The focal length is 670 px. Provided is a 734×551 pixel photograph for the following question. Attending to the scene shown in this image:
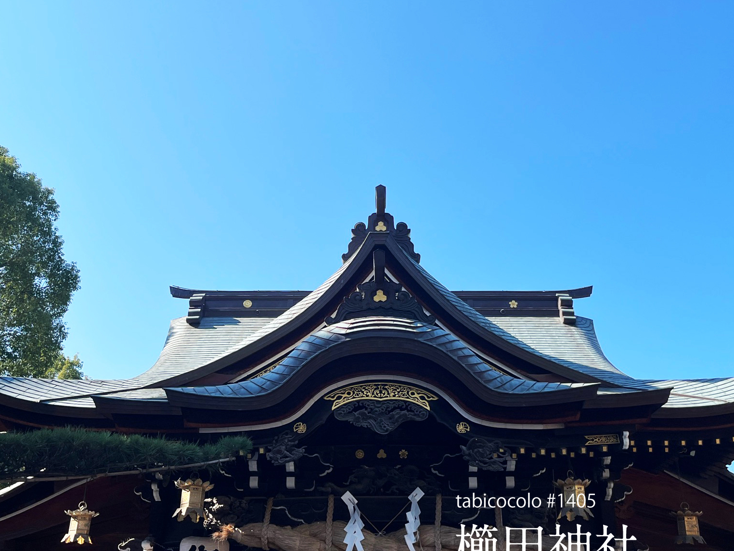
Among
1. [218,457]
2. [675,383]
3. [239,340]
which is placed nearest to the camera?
[218,457]

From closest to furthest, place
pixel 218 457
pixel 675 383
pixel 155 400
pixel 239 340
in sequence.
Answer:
1. pixel 218 457
2. pixel 155 400
3. pixel 675 383
4. pixel 239 340

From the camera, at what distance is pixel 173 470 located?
27.4 ft

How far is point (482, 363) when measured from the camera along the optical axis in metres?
8.50

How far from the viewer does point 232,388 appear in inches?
330

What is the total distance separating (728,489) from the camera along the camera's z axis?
9.73 m

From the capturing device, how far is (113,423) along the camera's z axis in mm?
8768

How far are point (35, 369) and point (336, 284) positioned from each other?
38.6 feet

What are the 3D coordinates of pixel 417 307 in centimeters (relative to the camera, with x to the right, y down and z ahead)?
(72, 45, 944)

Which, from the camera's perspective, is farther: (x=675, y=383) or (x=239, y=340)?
(x=239, y=340)

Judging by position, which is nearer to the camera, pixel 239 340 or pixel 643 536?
pixel 643 536

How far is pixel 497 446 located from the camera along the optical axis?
832cm

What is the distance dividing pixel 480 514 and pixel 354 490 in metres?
1.69

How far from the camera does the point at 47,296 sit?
18.2 m

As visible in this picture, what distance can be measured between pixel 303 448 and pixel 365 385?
3.65 ft

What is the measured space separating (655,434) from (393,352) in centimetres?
362

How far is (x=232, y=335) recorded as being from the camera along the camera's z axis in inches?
570

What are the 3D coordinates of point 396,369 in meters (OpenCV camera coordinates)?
(0.38, 1.19, 8.38)

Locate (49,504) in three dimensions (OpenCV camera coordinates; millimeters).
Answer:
(-4481, 3231, 9327)

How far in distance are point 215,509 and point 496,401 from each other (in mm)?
3743

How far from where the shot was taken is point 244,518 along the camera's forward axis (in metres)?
8.62

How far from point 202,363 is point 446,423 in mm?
5403
